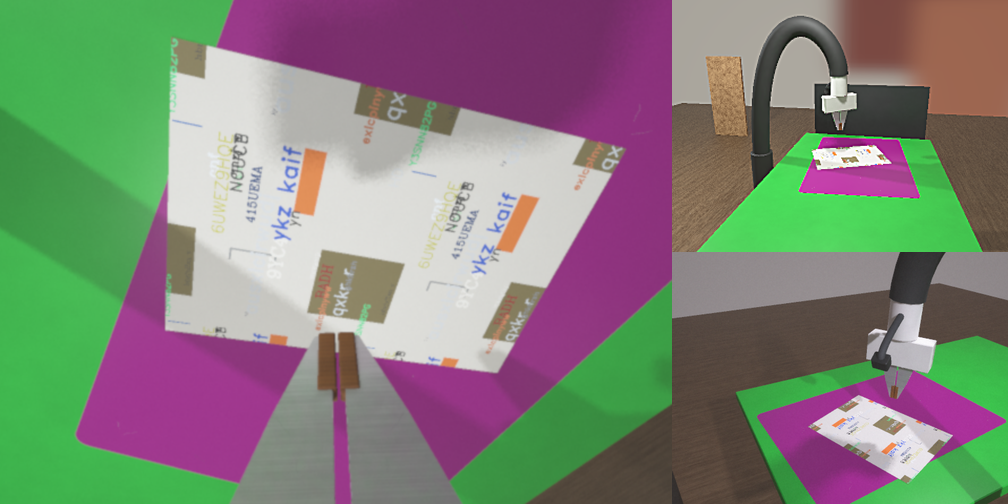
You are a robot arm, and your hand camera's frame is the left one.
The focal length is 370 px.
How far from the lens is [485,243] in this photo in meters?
0.280

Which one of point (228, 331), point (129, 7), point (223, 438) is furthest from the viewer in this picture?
point (223, 438)

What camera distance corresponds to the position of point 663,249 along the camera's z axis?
294 mm

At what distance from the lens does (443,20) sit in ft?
0.693

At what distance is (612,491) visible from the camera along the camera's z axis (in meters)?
2.046

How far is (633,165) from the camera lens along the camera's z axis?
259 mm

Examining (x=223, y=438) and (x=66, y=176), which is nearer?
(x=66, y=176)

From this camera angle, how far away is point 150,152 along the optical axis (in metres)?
0.234

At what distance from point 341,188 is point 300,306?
102mm

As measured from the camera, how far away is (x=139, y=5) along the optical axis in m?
0.198

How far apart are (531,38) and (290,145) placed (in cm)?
15.6

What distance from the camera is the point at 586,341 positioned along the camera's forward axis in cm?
33.4

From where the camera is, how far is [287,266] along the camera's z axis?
0.277 m

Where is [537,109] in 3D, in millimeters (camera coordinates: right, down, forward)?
(129, -91, 237)

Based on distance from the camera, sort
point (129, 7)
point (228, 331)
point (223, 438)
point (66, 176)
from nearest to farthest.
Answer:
point (129, 7) → point (66, 176) → point (228, 331) → point (223, 438)

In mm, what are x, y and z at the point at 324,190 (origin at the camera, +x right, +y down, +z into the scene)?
(-8, -42, 252)

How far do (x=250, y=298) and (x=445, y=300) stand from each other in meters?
0.157

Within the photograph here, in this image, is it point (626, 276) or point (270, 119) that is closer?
point (270, 119)

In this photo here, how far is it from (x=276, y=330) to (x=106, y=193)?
0.160 meters

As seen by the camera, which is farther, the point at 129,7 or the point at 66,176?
the point at 66,176

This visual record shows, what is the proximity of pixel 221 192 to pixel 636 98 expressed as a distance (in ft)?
0.903

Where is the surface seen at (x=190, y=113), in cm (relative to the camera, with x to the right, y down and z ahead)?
(-8.8, -8.4, 22.4)

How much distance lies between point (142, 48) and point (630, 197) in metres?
0.338
